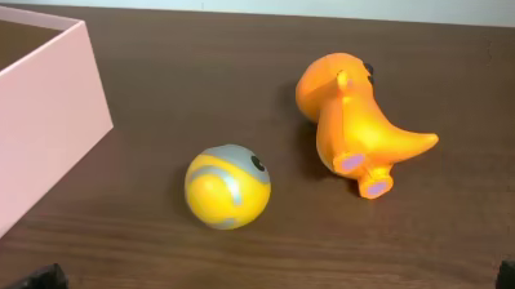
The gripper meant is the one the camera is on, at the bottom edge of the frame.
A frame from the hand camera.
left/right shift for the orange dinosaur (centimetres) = 6.4 right
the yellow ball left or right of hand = left
